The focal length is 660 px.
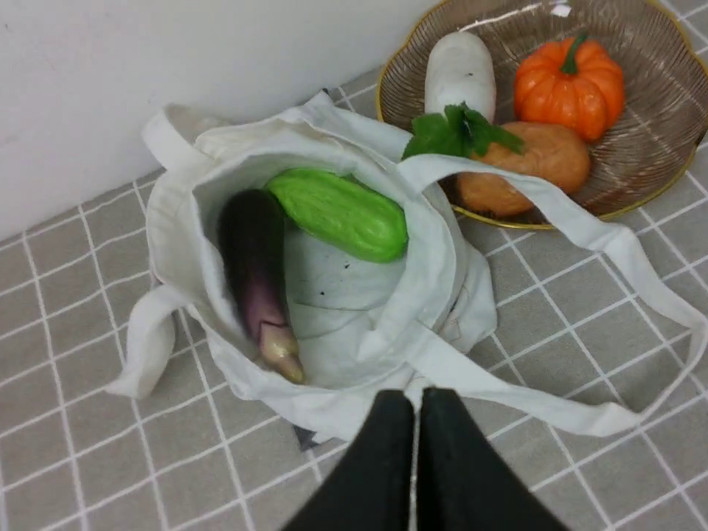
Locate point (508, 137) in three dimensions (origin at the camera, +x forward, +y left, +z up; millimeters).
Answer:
(455, -107, 89)

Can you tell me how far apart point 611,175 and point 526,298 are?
4.92 inches

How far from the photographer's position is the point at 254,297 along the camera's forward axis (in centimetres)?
42.1

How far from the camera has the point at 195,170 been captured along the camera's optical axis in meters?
0.450

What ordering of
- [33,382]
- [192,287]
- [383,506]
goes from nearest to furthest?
1. [383,506]
2. [192,287]
3. [33,382]

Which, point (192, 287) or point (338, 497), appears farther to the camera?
point (192, 287)

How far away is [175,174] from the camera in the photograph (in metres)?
0.459

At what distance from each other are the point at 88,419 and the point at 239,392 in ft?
0.361

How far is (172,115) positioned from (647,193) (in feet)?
1.112

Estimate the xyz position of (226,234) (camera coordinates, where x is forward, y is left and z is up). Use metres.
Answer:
(0.460, 0.086, 0.021)

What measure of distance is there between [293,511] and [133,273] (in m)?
0.224

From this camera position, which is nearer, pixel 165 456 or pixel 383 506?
pixel 383 506

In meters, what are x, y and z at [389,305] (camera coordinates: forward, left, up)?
(0.450, -0.024, -0.027)

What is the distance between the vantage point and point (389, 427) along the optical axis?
0.098 meters

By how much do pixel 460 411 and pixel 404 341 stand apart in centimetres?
31.0

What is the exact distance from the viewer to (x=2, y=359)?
498 millimetres

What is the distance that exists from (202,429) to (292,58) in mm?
300

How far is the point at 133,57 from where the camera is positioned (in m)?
0.486

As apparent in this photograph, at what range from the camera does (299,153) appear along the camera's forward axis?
432 mm

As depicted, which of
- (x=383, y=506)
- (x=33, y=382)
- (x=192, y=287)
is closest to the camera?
(x=383, y=506)

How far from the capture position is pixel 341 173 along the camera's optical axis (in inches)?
18.62

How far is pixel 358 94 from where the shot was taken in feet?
1.930

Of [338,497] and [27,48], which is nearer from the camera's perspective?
[338,497]
